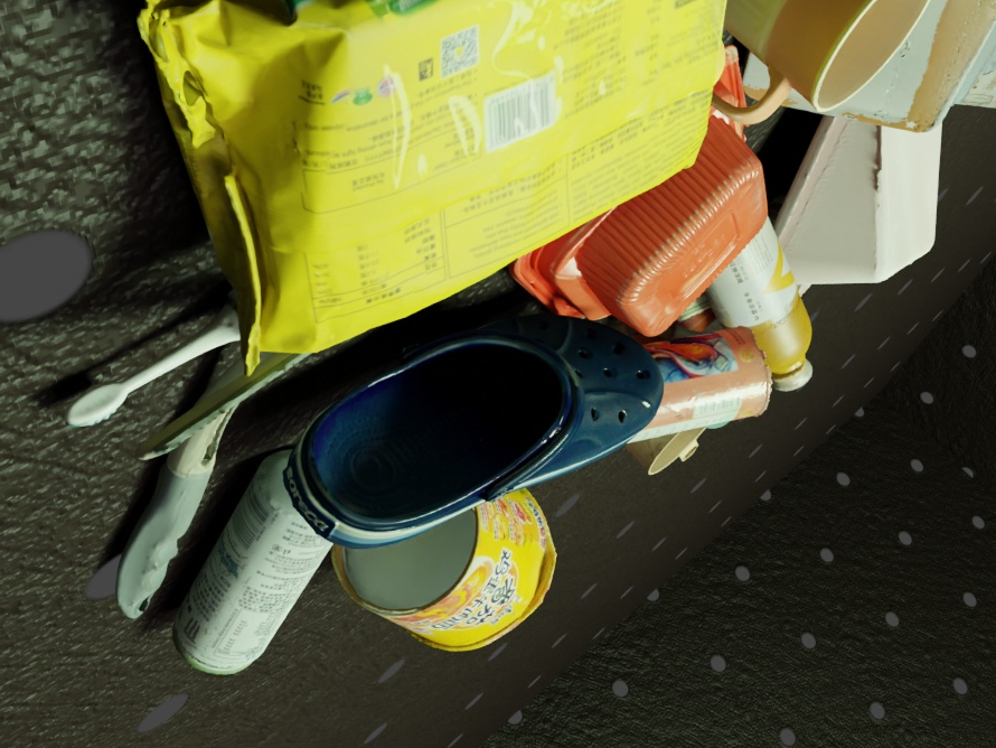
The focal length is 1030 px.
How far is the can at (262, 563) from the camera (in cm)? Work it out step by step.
Opposite edges: (289, 451), (176, 646)
True span ≈ 13.4 cm
Apparent span = sqrt((289 - 176)^2 + (646 - 451)^2) = 225 px
Distance from the camera = focal length * true span / apparent span = 1030 * 13.4 / 225 = 61.3 cm
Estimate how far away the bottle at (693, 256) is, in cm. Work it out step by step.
Opposite edges: (615, 318), (762, 189)
True span ≈ 16.4 cm
Apparent span = sqrt((762 - 615)^2 + (318 - 189)^2) = 196 px
Distance from the camera = focal length * true span / apparent span = 1030 * 16.4 / 196 = 86.2 cm
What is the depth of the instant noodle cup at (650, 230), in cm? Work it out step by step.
Opposite edges: (546, 307), (754, 153)
True span ≈ 16.4 cm
Apparent span = sqrt((754 - 546)^2 + (307 - 153)^2) = 259 px
Distance from the camera = focal length * true span / apparent span = 1030 * 16.4 / 259 = 65.2 cm
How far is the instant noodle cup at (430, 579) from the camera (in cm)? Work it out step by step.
Opposite edges: (343, 588), (548, 525)
True span ≈ 15.3 cm
Apparent span = sqrt((548 - 343)^2 + (588 - 525)^2) = 214 px
Distance from the camera = focal length * true span / apparent span = 1030 * 15.3 / 214 = 73.6 cm
